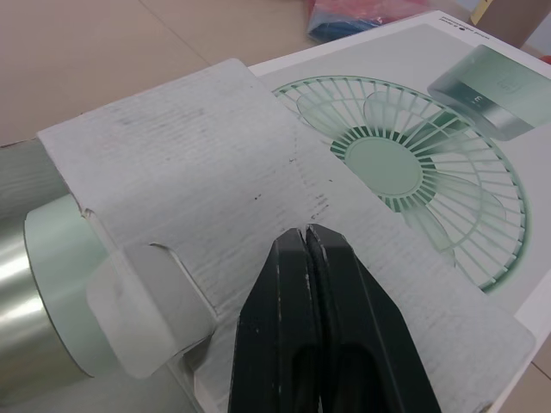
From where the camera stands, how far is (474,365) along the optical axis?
9.2 centimetres

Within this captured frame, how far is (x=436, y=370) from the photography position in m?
0.090

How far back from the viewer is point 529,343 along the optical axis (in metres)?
0.098

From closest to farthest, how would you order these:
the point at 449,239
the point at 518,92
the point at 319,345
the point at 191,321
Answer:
1. the point at 319,345
2. the point at 191,321
3. the point at 449,239
4. the point at 518,92

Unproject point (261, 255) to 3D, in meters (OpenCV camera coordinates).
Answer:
(-0.004, 0.013, 0.102)

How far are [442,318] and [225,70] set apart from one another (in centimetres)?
12.4

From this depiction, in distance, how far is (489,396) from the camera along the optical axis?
8.7cm

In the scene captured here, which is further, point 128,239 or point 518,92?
point 518,92

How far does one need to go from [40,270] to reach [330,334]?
103mm

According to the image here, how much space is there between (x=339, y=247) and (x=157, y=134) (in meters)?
0.079

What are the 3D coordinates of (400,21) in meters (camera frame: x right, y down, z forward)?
(0.076, -0.113, 0.203)

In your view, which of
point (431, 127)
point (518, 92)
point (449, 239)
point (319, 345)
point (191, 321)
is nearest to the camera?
point (319, 345)

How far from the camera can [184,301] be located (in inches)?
3.54

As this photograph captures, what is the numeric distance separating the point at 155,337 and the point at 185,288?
14mm

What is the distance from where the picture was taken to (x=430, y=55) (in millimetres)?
183

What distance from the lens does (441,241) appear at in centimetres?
11.5

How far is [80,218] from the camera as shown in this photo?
11.5 cm

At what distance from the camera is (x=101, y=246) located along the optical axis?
113mm

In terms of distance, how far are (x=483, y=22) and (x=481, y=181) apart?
1.097 feet

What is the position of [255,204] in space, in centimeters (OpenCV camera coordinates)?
(-0.6, -0.2, 11.2)

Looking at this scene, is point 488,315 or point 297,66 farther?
point 297,66

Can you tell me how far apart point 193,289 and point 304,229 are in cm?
3.9
